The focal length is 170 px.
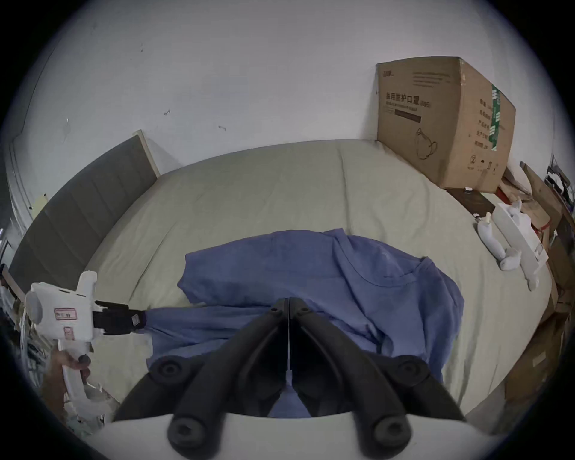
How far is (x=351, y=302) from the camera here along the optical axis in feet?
0.721

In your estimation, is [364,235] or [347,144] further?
[347,144]

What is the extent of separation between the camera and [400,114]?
0.569 m

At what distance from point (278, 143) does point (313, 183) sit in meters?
0.558

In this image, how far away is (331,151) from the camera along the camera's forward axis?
71.8 cm

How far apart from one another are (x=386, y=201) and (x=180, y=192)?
2.490 feet

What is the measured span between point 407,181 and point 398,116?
42.3 cm

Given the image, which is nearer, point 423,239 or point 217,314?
point 217,314

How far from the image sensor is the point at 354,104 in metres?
0.747

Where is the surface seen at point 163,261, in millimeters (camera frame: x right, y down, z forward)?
(-304, 78, 344)

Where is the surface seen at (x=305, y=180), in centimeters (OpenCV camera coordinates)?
(5.7, -15.8, 52.4)

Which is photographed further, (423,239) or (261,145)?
(261,145)

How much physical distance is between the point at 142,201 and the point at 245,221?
72.3 cm

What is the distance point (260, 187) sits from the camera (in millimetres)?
531

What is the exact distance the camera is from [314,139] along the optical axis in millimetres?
897

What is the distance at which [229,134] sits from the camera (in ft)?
2.818

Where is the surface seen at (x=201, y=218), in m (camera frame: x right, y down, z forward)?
(-0.249, -0.034, 0.450)

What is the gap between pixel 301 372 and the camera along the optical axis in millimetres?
77

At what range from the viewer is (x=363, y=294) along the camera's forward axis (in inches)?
8.75

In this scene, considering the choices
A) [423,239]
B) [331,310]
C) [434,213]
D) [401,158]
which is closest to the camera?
[331,310]

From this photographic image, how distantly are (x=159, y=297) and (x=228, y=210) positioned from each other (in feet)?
0.950

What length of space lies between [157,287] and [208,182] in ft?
1.554

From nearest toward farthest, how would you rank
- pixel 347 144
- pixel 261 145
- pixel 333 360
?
pixel 333 360, pixel 347 144, pixel 261 145
